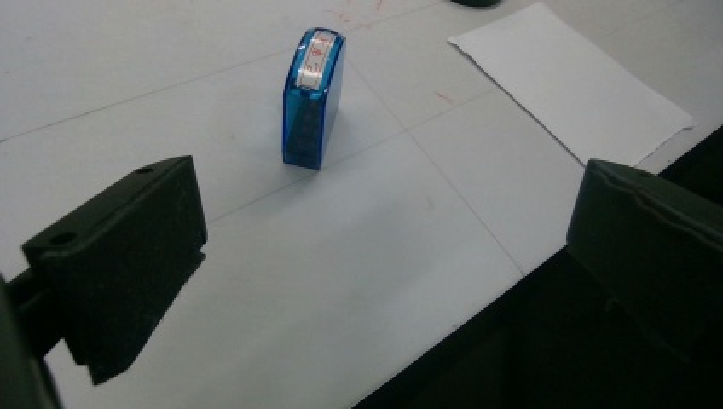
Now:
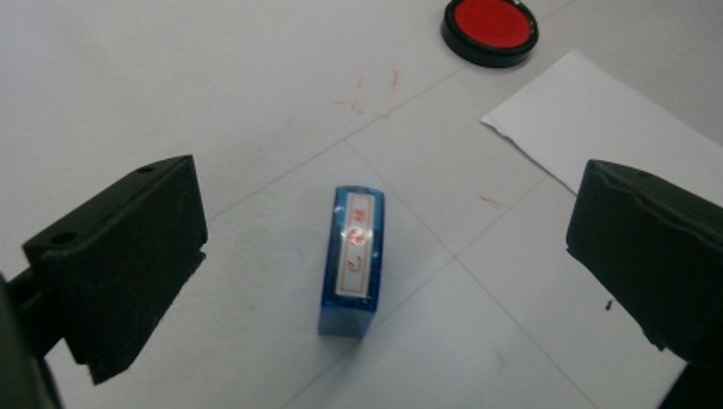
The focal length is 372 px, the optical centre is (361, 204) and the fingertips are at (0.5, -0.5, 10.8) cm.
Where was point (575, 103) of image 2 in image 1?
[533, 40]
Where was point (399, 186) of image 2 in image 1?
[369, 76]
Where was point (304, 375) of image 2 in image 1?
[268, 187]
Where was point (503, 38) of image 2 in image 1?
out of view
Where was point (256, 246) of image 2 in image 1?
[243, 98]
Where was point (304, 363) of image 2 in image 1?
[269, 179]
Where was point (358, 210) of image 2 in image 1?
[316, 50]
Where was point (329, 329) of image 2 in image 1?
[292, 161]
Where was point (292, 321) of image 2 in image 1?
[264, 151]
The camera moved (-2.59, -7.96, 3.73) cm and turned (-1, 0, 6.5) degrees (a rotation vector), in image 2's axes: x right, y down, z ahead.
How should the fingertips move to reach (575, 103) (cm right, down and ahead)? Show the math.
In image 1: (533, 40)
Lens distortion: small
Without the rotation = (533, 40) rotated by (1, 0, -6.5) degrees = (514, 14)
Disparity in y = 14 - 103 = -89 px
Pixels from centre = 14 - 204 = -190 px
Depth = (focal length * move down - pixels from centre * move ahead) / disparity = (372 * (-7.96) - (-190) * 3.73) / (-89) = (-2961.12 - (-708.7)) / (-89) = -2252.42 / (-89) = 25.3 cm
Right of the camera ~ 14.7 cm
Down from the camera ~ -7.0 cm
Offset = (right, down, depth) - fingertips = (14.7, -7.0, 25.3) - (0.5, -0.5, 10.8) = (14.2, -6.5, 14.5) cm
Between the fingers? no
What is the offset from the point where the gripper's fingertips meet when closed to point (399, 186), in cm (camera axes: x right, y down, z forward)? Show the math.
In image 1: (369, 76)
Lens distortion: small
Without the rotation = (369, 76) rotated by (1, 0, -6.5) degrees = (354, 69)
Disparity in y = 69 - 186 = -117 px
Pixels from centre = 69 - 204 = -135 px
Depth = (focal length * move down - pixels from centre * move ahead) / disparity = (372 * (-7.96) - (-135) * 3.73) / (-117) = (-2961.12 - (-503.55)) / (-117) = -2457.57 / (-117) = 21.0 cm
Right of the camera = (x - centre x) * depth / focal length = (399 - 361) * 21.0 / 372 = 2.1 cm
Down from the camera = (y - centre y) * depth / focal length = (186 - 204) * 21.0 / 372 = -1.0 cm
Offset = (right, down, depth) - fingertips = (2.1, -1.0, 21.0) - (0.5, -0.5, 10.8) = (1.6, -0.5, 10.2) cm
Between the fingers? no
